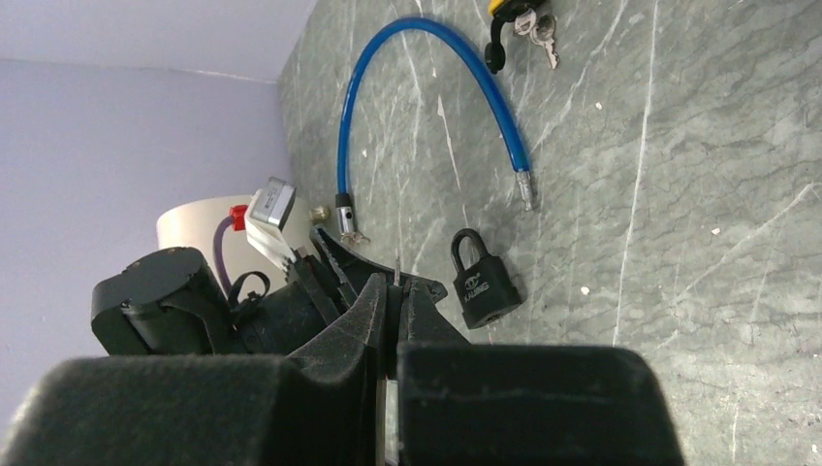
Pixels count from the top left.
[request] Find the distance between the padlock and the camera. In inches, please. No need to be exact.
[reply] 14
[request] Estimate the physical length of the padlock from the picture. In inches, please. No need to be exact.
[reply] 4
